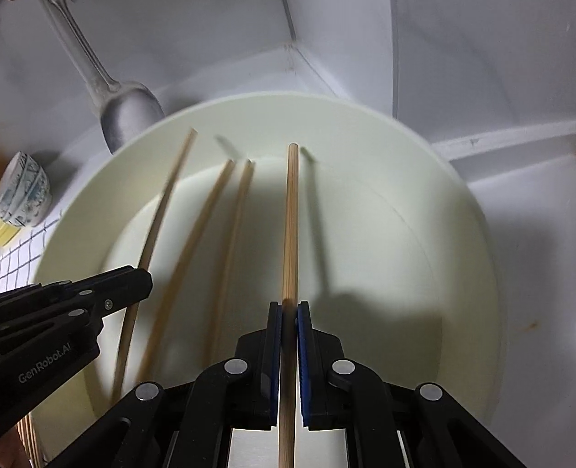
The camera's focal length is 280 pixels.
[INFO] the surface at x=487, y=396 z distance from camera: 6.6 centimeters
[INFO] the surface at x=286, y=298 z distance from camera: 12.6 centimeters
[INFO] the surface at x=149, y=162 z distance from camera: 20.8 centimeters
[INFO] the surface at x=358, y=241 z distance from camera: 16.7 centimeters
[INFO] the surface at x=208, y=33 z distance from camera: 29.0 centimeters
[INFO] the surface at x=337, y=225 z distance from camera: 17.6 centimeters
